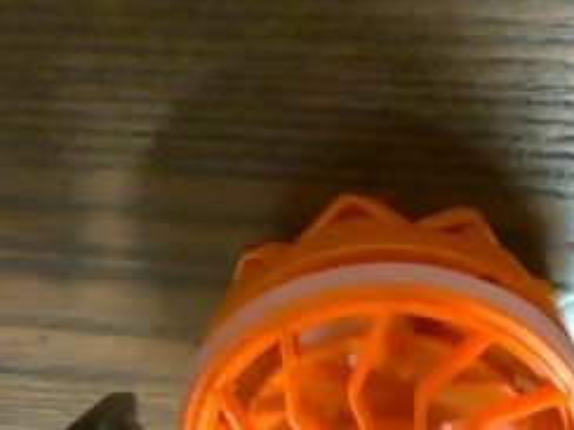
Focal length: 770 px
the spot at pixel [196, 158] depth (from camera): 105 mm
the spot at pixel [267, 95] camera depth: 100 mm
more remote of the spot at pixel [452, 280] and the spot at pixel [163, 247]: the spot at pixel [163, 247]
